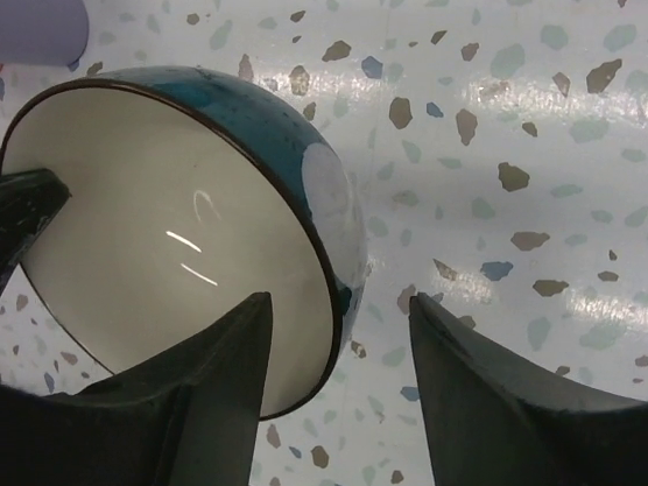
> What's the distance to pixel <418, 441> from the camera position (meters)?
0.315 meters
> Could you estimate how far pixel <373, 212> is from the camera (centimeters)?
29.8 centimeters
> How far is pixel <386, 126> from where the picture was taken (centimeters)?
28.5 centimeters
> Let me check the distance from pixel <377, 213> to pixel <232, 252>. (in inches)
5.9 inches
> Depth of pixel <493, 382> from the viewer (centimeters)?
7.4 centimeters
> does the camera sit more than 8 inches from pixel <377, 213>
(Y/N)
Y
